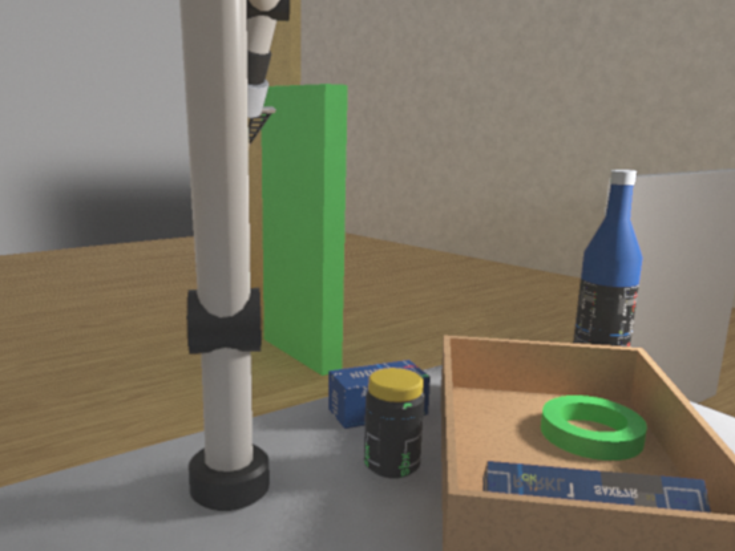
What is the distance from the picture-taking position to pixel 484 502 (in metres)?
0.509

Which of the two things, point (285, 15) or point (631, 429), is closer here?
point (631, 429)

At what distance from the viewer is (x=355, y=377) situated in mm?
780

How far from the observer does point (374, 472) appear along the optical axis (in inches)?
26.07

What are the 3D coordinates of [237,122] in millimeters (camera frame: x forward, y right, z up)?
(480, -99, 116)

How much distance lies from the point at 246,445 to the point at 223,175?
0.267m

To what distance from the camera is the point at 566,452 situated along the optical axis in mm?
724

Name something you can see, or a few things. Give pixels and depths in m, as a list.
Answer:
- bottle (610, 272): 0.861 m
- jar (394, 422): 0.640 m

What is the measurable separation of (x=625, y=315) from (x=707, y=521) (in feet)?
1.364

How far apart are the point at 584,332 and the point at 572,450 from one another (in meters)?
0.226

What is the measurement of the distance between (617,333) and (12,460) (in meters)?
1.777

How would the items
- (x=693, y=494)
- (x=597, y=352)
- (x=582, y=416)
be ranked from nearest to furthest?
(x=693, y=494) → (x=582, y=416) → (x=597, y=352)

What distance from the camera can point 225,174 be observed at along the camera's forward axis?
19.42 inches

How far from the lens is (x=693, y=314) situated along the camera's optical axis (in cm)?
223.1

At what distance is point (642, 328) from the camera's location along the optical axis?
80.62 inches

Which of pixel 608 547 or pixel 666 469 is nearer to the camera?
pixel 608 547

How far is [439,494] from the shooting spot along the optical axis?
2.094 ft

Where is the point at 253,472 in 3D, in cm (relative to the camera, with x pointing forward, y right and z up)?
(60.2, -10.9, -18.8)
